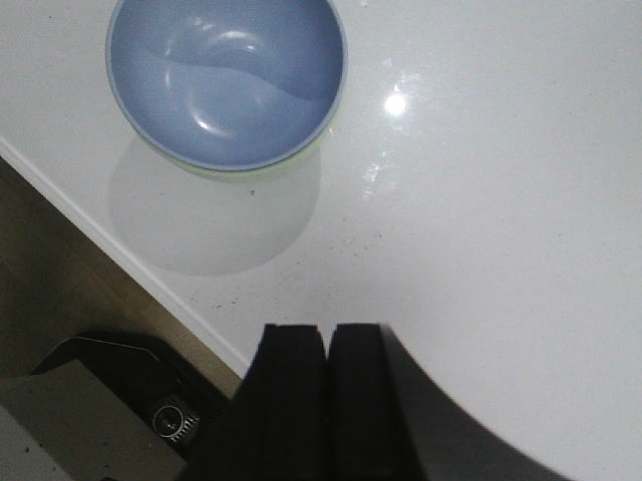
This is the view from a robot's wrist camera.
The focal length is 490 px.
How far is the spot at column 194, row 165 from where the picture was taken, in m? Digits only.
0.275
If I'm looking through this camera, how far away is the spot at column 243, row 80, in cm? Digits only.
33.8
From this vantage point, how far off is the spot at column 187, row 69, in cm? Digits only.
33.0
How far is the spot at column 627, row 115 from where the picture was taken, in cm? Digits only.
36.6
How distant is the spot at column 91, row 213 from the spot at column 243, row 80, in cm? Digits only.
13.5
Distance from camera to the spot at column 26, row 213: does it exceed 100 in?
No.
